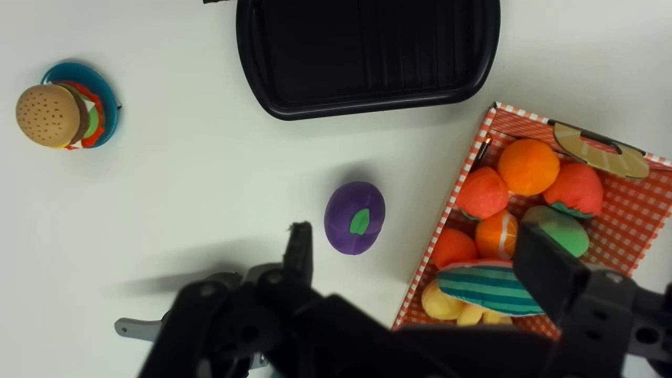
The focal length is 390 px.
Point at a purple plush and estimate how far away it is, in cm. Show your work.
Pixel: (355, 206)
Opposite edges: (342, 252), (365, 182)
Apparent span = √((365 − 342)² + (252 − 182)²) = 74 px
Actual span ≈ 8.2 cm
Distance from the camera = focal length × actual span ÷ apparent span = 390 × 8.2 ÷ 74 = 43.2 cm
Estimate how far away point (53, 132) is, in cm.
40.9
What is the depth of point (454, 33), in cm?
39.3
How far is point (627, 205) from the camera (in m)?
0.366
